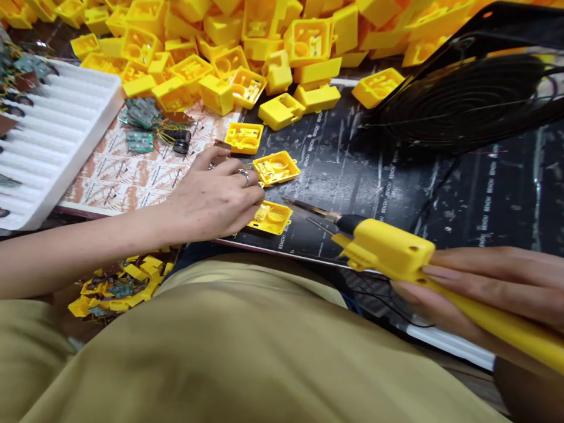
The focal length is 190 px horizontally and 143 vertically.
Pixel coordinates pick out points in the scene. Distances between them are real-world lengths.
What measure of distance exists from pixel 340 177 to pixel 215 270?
249 millimetres

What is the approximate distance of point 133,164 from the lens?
0.710ft

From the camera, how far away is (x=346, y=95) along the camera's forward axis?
0.994 ft

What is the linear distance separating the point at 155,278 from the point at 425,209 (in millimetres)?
497

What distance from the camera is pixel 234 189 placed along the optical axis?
149 mm

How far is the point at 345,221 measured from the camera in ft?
0.525

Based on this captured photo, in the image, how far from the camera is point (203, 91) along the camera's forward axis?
0.230m

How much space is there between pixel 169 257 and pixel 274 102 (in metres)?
0.476

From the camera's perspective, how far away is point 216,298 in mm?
174

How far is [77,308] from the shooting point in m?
0.326

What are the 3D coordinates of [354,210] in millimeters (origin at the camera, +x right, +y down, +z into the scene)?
(81, -1, 271)

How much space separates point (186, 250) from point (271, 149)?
343mm

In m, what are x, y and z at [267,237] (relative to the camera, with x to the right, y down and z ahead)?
(-0.020, 0.043, 0.241)

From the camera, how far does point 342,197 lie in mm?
270

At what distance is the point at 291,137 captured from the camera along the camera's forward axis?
27.3 centimetres

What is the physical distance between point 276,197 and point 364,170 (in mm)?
117

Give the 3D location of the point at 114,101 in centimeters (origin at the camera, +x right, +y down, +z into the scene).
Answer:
(-23.5, -21.4, 20.8)

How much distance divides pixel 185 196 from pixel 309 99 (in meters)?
0.241
